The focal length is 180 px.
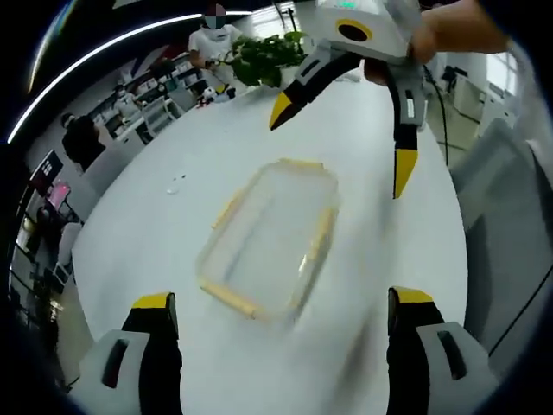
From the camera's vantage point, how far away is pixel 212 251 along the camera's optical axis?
0.856ft

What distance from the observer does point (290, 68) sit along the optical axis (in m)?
0.565

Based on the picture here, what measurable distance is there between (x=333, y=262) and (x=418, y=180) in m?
0.218

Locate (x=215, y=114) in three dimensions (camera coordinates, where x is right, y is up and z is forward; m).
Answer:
(-0.286, 0.408, 0.690)

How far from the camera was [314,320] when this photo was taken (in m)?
0.174

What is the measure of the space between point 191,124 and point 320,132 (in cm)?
62.5

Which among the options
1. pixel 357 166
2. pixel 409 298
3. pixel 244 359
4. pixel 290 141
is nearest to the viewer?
pixel 409 298

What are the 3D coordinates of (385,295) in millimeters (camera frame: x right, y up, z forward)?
(121, -100, 170)

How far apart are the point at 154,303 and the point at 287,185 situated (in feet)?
0.877

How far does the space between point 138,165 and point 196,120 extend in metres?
0.336

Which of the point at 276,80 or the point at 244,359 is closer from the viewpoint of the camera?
the point at 244,359

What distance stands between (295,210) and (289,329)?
16.8 centimetres

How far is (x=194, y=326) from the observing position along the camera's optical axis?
0.189m

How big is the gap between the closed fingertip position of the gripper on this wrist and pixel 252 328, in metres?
0.111

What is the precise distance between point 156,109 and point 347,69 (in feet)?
9.601

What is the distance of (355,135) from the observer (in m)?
0.369

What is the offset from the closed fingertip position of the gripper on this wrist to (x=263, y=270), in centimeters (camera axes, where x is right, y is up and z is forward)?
(-2.0, -2.9, 10.2)

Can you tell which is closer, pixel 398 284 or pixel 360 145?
pixel 398 284

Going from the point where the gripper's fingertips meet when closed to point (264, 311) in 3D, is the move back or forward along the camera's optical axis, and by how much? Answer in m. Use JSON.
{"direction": "forward", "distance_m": 0.067}

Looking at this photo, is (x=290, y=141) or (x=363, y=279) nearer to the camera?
(x=363, y=279)

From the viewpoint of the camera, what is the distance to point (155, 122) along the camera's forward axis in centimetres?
203.4

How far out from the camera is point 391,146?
1.063 feet

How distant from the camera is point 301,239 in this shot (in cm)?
24.3

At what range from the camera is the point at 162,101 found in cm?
195.0

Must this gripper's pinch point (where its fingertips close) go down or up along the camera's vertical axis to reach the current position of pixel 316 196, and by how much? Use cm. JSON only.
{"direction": "up", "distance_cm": 6.9}

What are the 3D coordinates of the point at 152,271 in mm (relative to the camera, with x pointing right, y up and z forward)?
(-232, -114, 257)

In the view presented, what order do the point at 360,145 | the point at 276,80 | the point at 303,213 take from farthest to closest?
the point at 276,80
the point at 360,145
the point at 303,213
